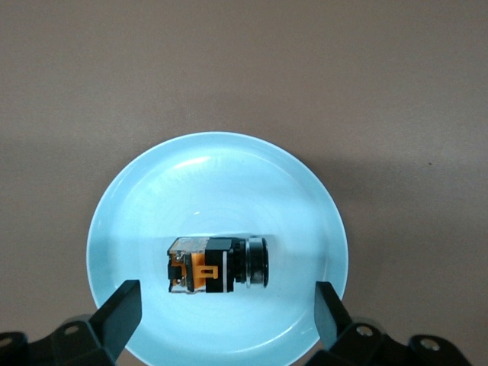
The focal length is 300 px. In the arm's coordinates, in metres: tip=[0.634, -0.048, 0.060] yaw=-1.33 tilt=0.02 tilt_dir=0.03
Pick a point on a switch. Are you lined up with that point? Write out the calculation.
Switch: at (216, 266)
Spot straight below the gripper: (230, 278)
Gap right in the image ≈ -0.008 m
Gap up in the image ≈ 0.008 m
Image right, in the arm's axes = (cos(yaw), sin(yaw)) = (cos(-1.33), sin(-1.33)) = (0.238, -0.971)
Image up, in the arm's axes = (-sin(yaw), cos(yaw)) = (0.971, 0.238)
Move = gap right × image right + gap up × image up = -0.008 × (0.238, -0.971) + 0.008 × (0.971, 0.238) = (0.006, 0.010) m
Goal = tip + move = (0.634, -0.048) + (0.006, 0.010) = (0.640, -0.038) m
Distance to move = √(0.006² + 0.010²) = 0.012 m
Lined up (within 0.02 m)? 0.012 < 0.02, so yes
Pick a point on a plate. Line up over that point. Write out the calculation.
Plate: at (229, 176)
Spot straight below the gripper: (230, 278)
Gap right in the image ≈ 0.000 m
Gap up in the image ≈ 0.066 m
Image right, in the arm's axes = (cos(yaw), sin(yaw)) = (cos(-1.33), sin(-1.33)) = (0.238, -0.971)
Image up, in the arm's axes = (-sin(yaw), cos(yaw)) = (0.971, 0.238)
Move = gap right × image right + gap up × image up = 0.000 × (0.238, -0.971) + 0.066 × (0.971, 0.238) = (0.064, 0.016) m
Goal = tip + move = (0.634, -0.048) + (0.064, 0.016) = (0.698, -0.032) m
Distance to move = √(0.064² + 0.016²) = 0.066 m
Lined up to begin with (within 0.02 m)? 0.066 ≥ 0.02, so no
